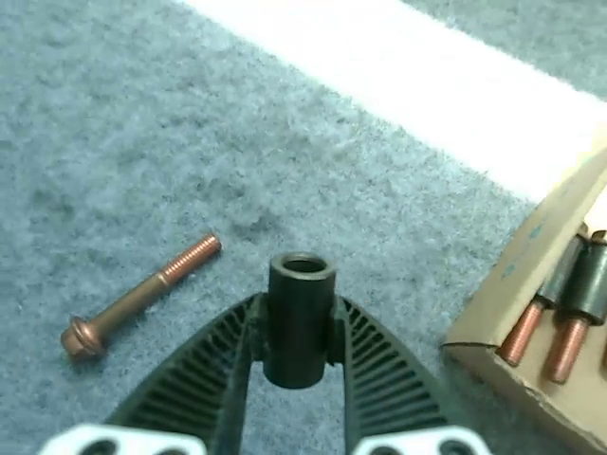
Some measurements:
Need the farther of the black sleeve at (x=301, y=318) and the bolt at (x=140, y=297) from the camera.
The bolt.
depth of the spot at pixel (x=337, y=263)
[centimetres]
20.0 cm.
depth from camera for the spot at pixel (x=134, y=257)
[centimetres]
19.7 cm.
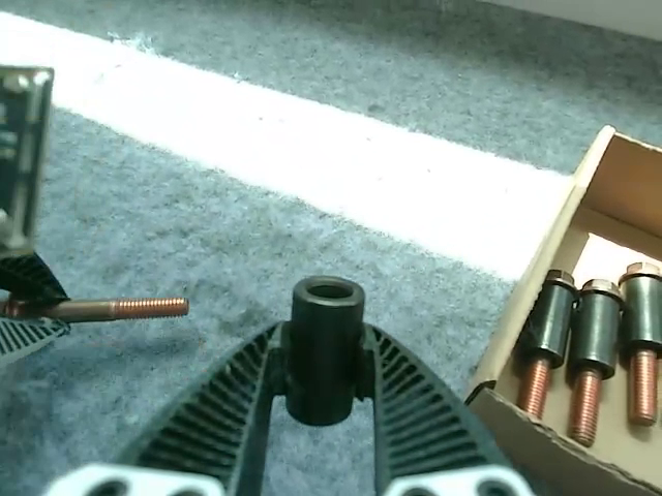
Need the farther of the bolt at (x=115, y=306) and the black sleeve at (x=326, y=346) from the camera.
The bolt.
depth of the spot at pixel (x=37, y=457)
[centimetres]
17.9 cm.
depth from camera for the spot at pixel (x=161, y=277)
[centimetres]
22.8 cm.
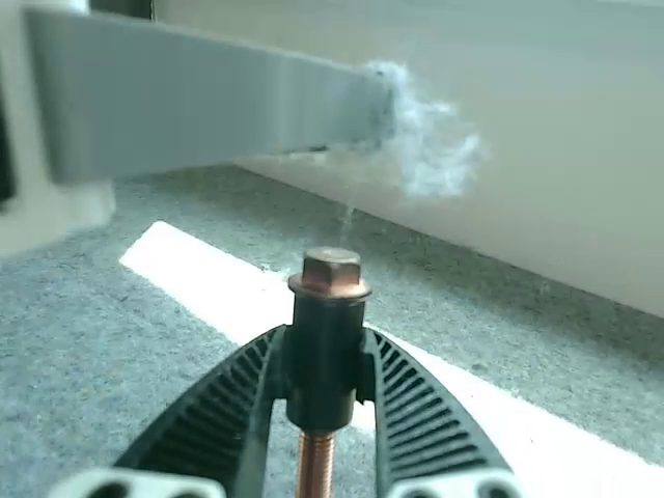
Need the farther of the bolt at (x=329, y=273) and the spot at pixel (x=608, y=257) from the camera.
The spot at pixel (x=608, y=257).
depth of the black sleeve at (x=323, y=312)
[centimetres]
11.1 cm.
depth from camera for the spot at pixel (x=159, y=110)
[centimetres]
7.8 cm.
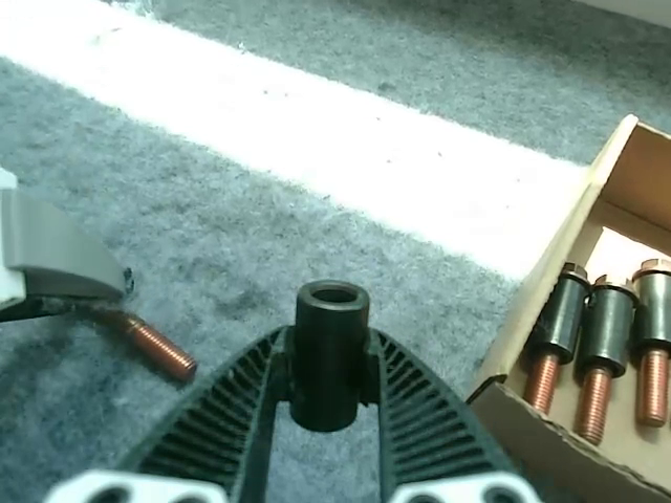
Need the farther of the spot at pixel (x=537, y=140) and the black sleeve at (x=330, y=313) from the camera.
The spot at pixel (x=537, y=140).
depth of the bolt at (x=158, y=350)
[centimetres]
18.8 cm.
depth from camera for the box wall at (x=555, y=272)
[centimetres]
16.6 cm.
